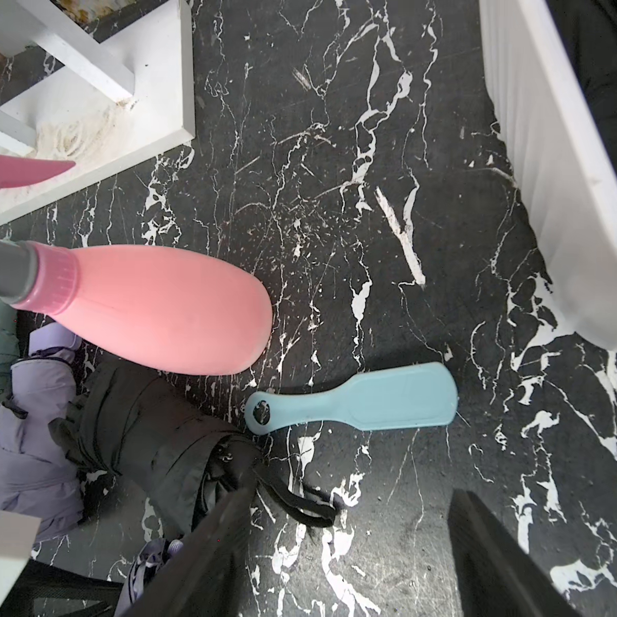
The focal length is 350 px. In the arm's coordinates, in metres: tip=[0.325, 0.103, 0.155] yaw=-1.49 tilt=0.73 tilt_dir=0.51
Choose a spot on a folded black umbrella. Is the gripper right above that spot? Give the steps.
Folded black umbrella: pixel (150, 427)
Going straight down, the gripper lands at: (428, 437)
Gap right in the picture ≈ -0.184 m
Gap up in the picture ≈ 0.002 m
Picture right, in the arm's axes = (cos(yaw), sin(yaw)) = (cos(-1.49), sin(-1.49)) = (0.081, -0.997)
Picture up, in the arm's axes = (-sin(yaw), cos(yaw)) = (0.997, 0.081)
Move = gap right × picture right + gap up × picture up = -0.184 × (0.081, -0.997) + 0.002 × (0.997, 0.081) = (-0.013, 0.184) m
Target = tip + move = (0.325, 0.103) + (-0.013, 0.184) = (0.312, 0.287) m
Distance to move = √((-0.013)² + 0.184²) = 0.184 m
Lined up (within 0.02 m)? 0.184 ≥ 0.02, so no
